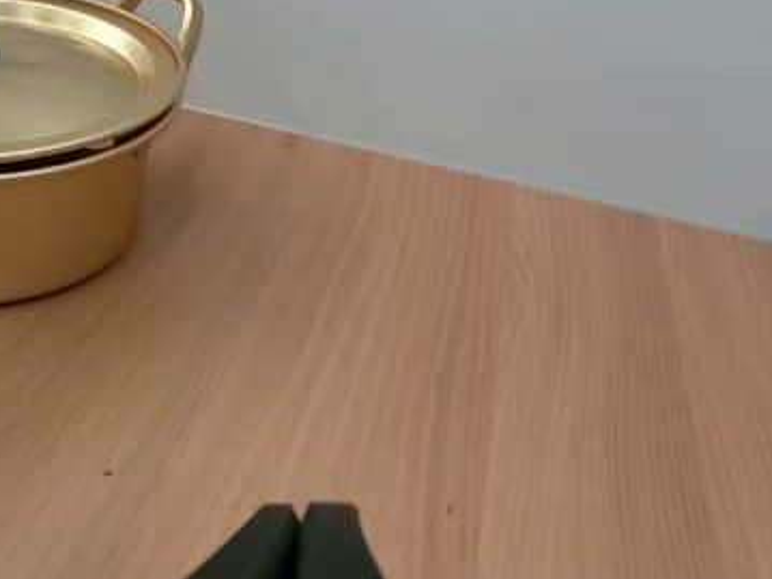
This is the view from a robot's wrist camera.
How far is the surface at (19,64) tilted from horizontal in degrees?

5

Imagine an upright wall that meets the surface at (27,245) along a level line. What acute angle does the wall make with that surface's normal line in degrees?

76

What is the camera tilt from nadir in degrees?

55

